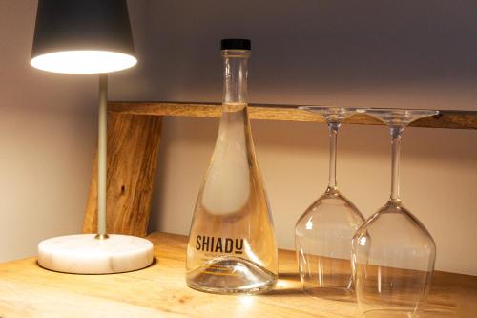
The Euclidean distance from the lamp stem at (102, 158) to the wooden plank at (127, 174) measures 0.5 ft.
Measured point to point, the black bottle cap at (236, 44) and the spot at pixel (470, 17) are 1.1 ft apart.
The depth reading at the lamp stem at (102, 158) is 4.7 ft.
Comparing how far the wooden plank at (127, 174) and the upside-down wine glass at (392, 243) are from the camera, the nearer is the upside-down wine glass.
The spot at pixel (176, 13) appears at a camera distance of 5.4 ft.
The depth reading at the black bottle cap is 4.2 ft.
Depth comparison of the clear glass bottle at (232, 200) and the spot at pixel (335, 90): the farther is the spot at pixel (335, 90).
